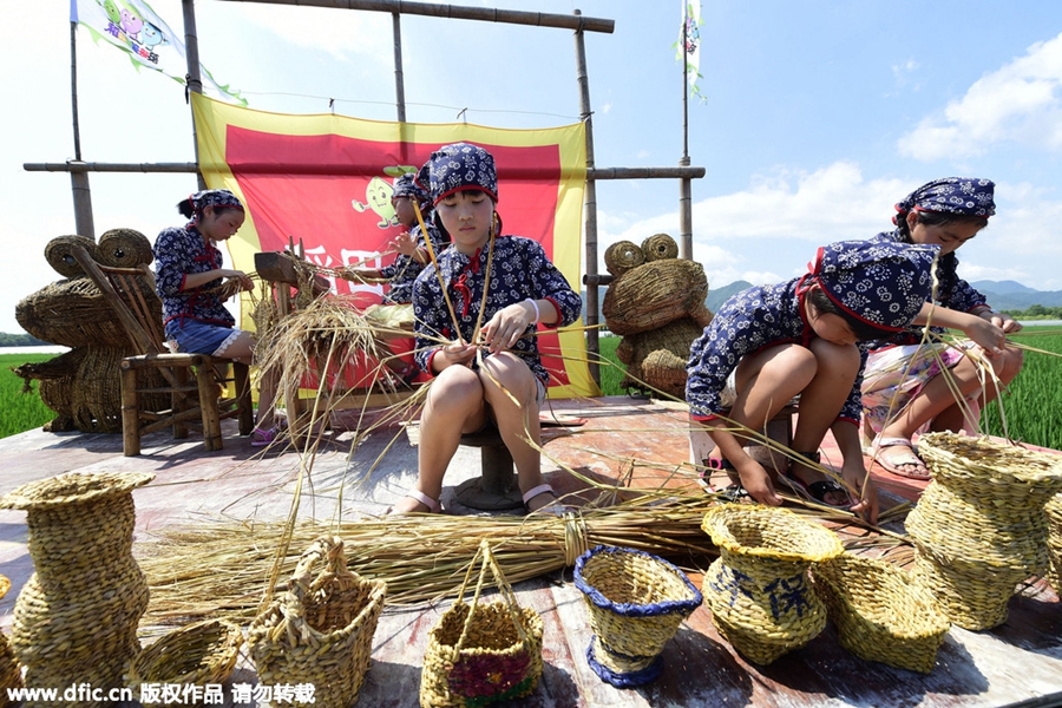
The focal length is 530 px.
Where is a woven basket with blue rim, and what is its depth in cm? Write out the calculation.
Position in the image: (631, 611)
Endpoints: (630, 549), (631, 686)
Apparent size = sqrt((631 - 630)**2 + (686 - 549)**2) = 137 px
True size ~ 19.9 cm
Distance from the camera = focal length * true size / apparent size = 530 * 19.9 / 137 = 77.0 cm
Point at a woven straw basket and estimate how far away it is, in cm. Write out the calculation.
Position in the image: (765, 578)
Endpoints: (760, 506), (771, 661)
Apparent size = sqrt((771 - 760)**2 + (661 - 506)**2) = 155 px
True size ~ 22.7 cm
Distance from the camera = focal length * true size / apparent size = 530 * 22.7 / 155 = 77.6 cm
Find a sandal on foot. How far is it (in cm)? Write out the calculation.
Position in the image: (814, 486)
Endpoints: (787, 467), (850, 505)
Apparent size = sqrt((850 - 787)**2 + (505 - 467)**2) = 74 px
True size ~ 17.9 cm
Distance from the camera = focal length * true size / apparent size = 530 * 17.9 / 74 = 128.2 cm
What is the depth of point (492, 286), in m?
1.436
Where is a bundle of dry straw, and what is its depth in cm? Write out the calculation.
Position in the image: (402, 552)
Endpoints: (148, 576), (700, 529)
Apparent size = sqrt((700 - 148)**2 + (576 - 529)**2) = 554 px
True size ~ 107.9 cm
Distance from the camera = focal length * true size / apparent size = 530 * 107.9 / 554 = 103.2 cm
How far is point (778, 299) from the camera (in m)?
1.270
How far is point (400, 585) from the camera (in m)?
0.997
